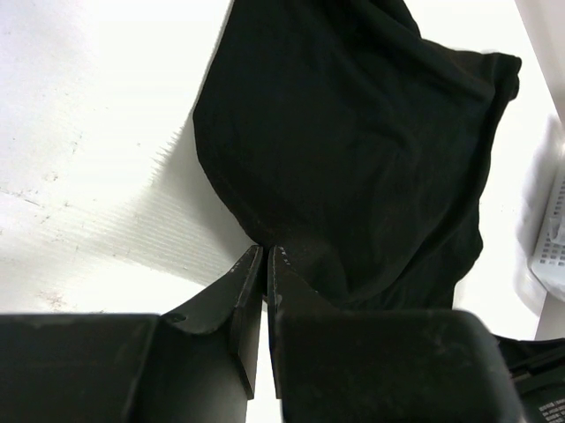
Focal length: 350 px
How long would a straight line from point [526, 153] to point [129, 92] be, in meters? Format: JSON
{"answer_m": 0.612}
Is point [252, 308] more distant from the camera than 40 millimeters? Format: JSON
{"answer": true}
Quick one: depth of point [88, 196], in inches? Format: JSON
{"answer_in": 7.4}
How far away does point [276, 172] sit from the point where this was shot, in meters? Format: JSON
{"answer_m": 0.260}
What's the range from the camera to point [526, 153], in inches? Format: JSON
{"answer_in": 21.9}
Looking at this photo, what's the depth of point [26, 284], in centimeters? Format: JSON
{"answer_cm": 17.5}
